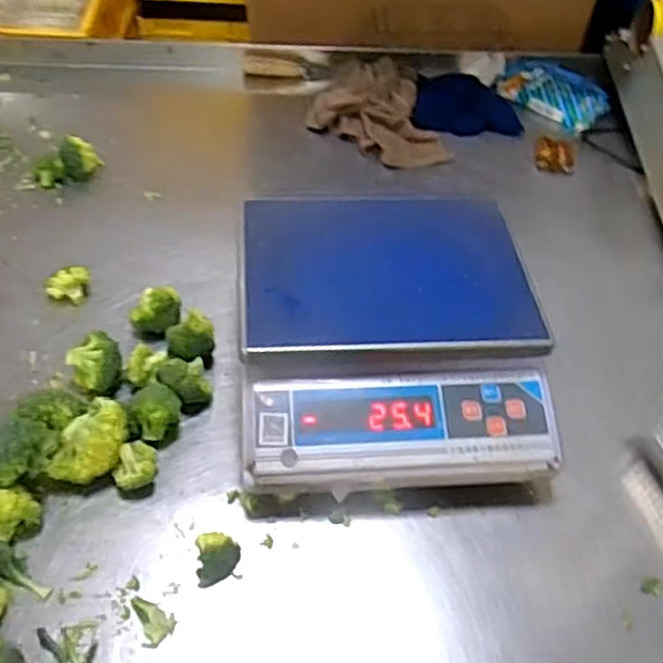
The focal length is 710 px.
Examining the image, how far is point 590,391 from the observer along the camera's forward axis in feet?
2.45

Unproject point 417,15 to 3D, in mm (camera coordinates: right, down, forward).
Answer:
(134, -491, 1097)

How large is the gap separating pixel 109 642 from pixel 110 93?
75.9 centimetres

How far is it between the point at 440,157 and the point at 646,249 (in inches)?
11.88

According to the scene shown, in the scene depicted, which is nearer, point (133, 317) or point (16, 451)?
point (16, 451)

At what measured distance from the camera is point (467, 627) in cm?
55.6

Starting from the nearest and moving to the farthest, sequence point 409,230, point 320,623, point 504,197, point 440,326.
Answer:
point 320,623 → point 440,326 → point 409,230 → point 504,197

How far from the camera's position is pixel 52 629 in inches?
21.00

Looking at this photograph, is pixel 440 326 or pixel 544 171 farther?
pixel 544 171

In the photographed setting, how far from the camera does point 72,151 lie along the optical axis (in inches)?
34.41

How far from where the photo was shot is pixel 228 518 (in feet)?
1.98

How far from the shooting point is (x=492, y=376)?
2.086 feet

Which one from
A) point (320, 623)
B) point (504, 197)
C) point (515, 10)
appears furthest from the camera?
point (515, 10)

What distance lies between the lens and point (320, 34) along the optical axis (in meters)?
1.11

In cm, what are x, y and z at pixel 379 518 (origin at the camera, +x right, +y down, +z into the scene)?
(4.1, 16.2, 61.3)

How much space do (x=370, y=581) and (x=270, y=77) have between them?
0.79 metres

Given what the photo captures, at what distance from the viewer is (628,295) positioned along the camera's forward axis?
841 millimetres

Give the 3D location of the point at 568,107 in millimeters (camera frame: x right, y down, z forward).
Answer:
(354, -335, 1054)

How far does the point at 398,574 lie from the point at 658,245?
1.813 feet

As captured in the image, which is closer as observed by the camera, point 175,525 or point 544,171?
point 175,525

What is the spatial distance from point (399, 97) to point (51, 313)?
56.0 cm

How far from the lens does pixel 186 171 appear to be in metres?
0.90

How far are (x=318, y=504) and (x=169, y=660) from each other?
171mm
